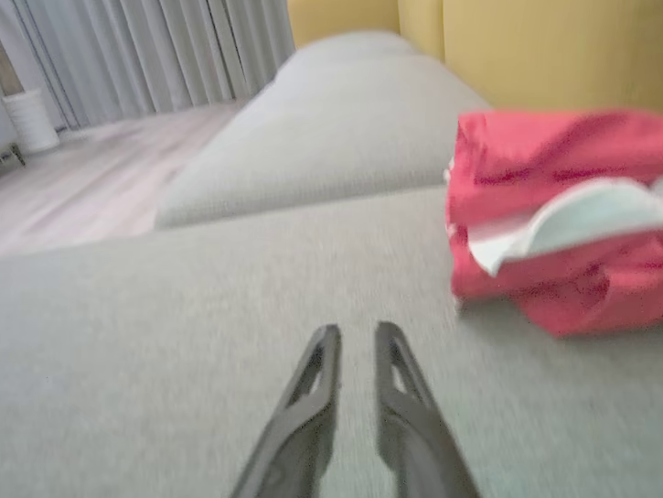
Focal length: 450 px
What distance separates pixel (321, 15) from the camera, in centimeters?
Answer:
264 cm
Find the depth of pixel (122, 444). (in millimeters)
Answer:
199 mm
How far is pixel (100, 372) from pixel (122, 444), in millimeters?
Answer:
61 mm
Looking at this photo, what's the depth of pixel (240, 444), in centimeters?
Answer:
19 cm
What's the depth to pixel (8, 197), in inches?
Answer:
88 in
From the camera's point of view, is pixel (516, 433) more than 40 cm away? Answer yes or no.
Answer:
no
